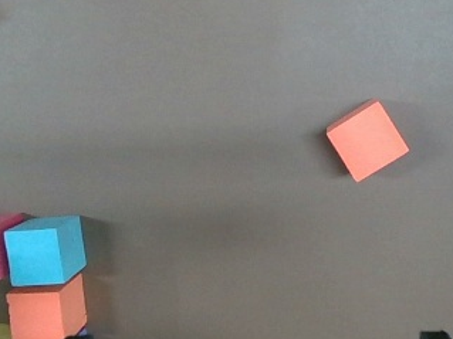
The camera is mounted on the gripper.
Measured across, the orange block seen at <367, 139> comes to 2.4 inches.
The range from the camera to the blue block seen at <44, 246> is 22.8 inches.
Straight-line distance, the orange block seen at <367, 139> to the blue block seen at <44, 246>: 14.0 inches.
